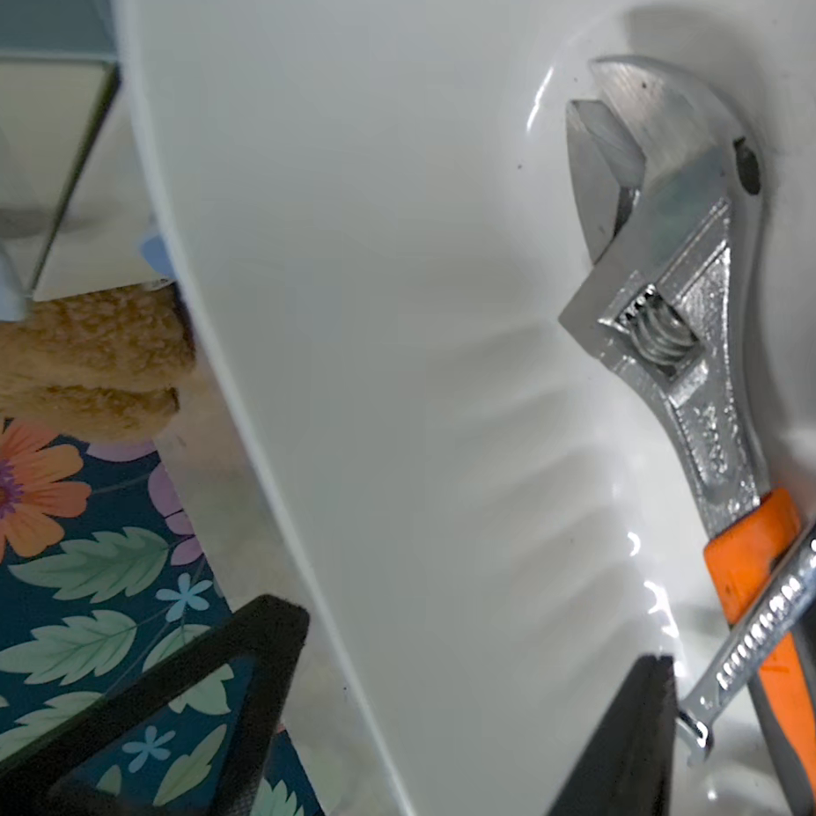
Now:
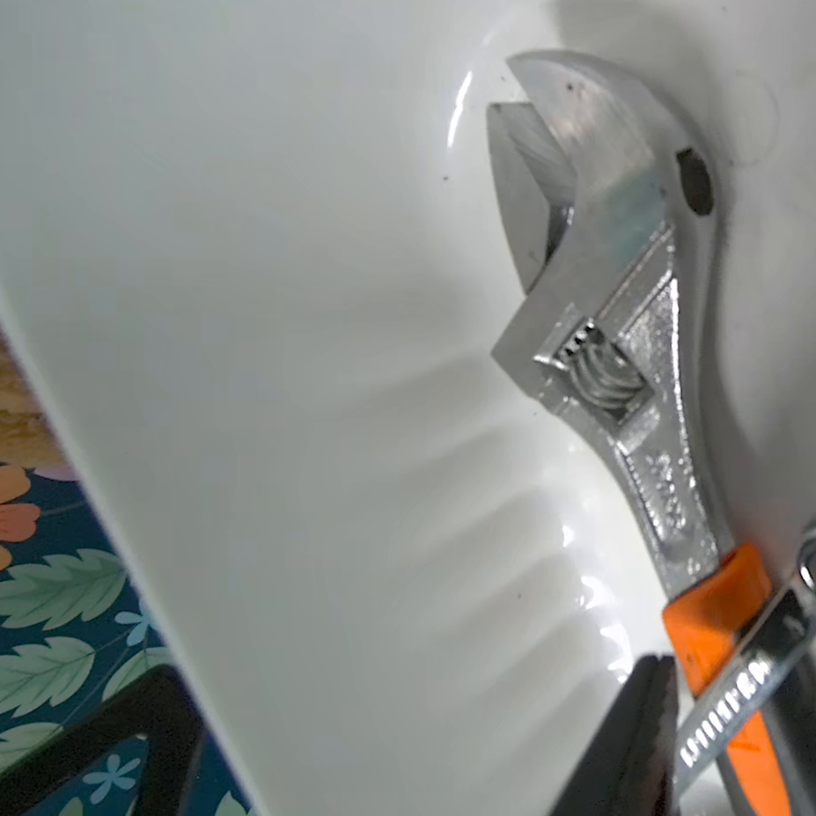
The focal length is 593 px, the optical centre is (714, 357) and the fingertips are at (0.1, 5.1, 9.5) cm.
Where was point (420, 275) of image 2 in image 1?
[495, 251]
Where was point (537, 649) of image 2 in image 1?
[585, 591]
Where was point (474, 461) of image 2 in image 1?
[532, 421]
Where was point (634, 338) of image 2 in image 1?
[690, 301]
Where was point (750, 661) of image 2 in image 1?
[782, 586]
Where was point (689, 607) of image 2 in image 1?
[728, 543]
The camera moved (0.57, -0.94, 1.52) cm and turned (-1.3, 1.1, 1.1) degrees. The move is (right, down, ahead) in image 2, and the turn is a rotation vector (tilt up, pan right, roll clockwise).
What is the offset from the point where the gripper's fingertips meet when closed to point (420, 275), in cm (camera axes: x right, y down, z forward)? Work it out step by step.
Same point in image 1: (495, 251)
Lens distortion: small
Corrected for the turn = (495, 251) rotated by (1.3, -1.1, -1.1) degrees = (479, 241)
Parallax in x = 479 - 420 = 59 px
Pixels from centre = 479 - 714 = -235 px
Depth = (focal length * move right - pixels from centre * move ahead) / parallax = (593 * 0.57 - (-235) * 1.52) / 59 = (338.01 - (-357.2)) / 59 = 695.21 / 59 = 11.8 cm
Right of the camera = (x - centre x) * depth / focal length = (420 - 714) * 11.8 / 593 = -5.9 cm
Down from the camera = (y - centre y) * depth / focal length = (275 - 357) * 11.8 / 593 = -1.6 cm
Offset = (right, down, depth) - fingertips = (-5.9, -1.6, 11.8) - (0.1, 5.1, 9.5) = (-6.0, -6.7, 2.3) cm
Is that point where the fingertips would close? no
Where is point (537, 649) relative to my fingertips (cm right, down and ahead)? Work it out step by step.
Same point in image 1: (585, 591)
Lens distortion: small
Corrected for the turn = (585, 591) rotated by (1.3, -1.1, -1.1) degrees = (579, 579)
Parallax in y = 579 - 649 = -70 px
Pixels from centre = 579 - 357 = 222 px
Depth = (focal length * move down - pixels from centre * move ahead) / parallax = (593 * (-0.94) - 222 * 1.52) / (-70) = (-557.42 - 337.44) / (-70) = -894.86 / (-70) = 12.8 cm
Right of the camera ≈ -3.8 cm
Down from the camera ≈ 5.9 cm
Offset = (right, down, depth) - fingertips = (-3.8, 5.9, 12.8) - (0.1, 5.1, 9.5) = (-3.9, 0.8, 3.3) cm
Is that point where the fingertips would close? no
